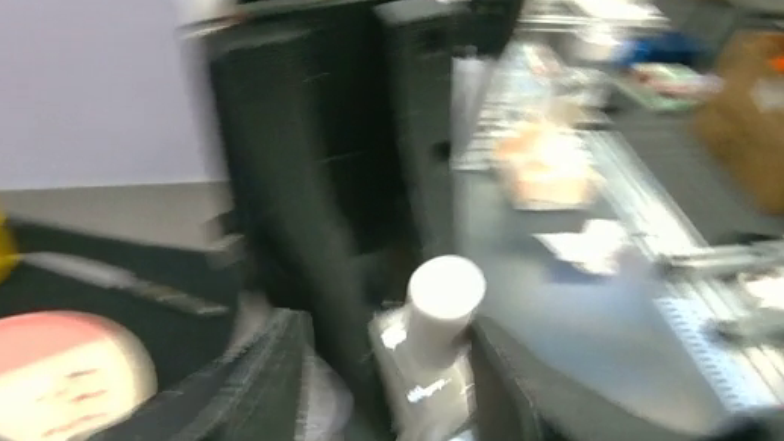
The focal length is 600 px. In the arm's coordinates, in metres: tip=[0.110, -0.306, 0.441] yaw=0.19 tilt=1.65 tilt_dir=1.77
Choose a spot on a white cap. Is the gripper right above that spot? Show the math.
White cap: at (445, 296)
Spot straight below the gripper: (379, 360)
Error right in the image ≈ 0.010 m
Error up in the image ≈ -0.006 m, ignoring height (the point only appears above the landing spot because of the viewpoint)
Image right, in the arm's axes = (cos(yaw), sin(yaw)) = (cos(0.19), sin(0.19)) = (0.982, 0.189)
Image up, in the arm's axes = (-sin(yaw), cos(yaw)) = (-0.189, 0.982)
Move = error right · image right + error up · image up = 0.010 · (0.982, 0.189) + (-0.006) · (-0.189, 0.982) = (0.011, -0.004) m
Target = tip + move = (0.110, -0.306) + (0.011, -0.004) = (0.121, -0.310) m
Length of the move = √(0.011² + (-0.004)²) = 0.012 m
Lined up (within 0.02 m)? 0.012 < 0.02, so yes
